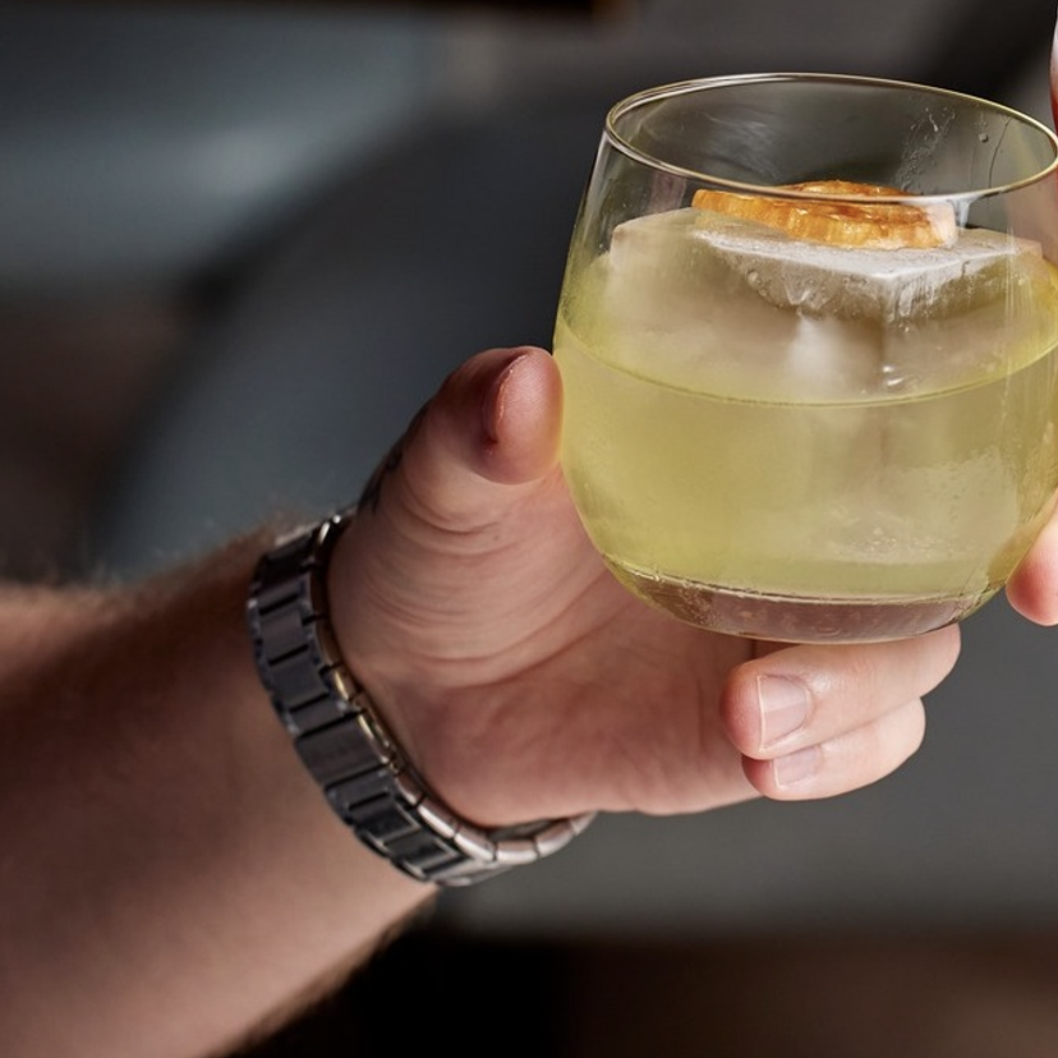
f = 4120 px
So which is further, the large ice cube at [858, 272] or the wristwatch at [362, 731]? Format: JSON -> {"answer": "wristwatch"}
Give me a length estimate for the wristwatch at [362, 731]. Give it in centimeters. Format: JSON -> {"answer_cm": 7}
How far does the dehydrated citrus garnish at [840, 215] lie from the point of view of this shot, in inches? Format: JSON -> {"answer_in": 26}
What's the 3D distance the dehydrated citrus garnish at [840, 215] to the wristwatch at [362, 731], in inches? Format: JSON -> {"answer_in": 7}
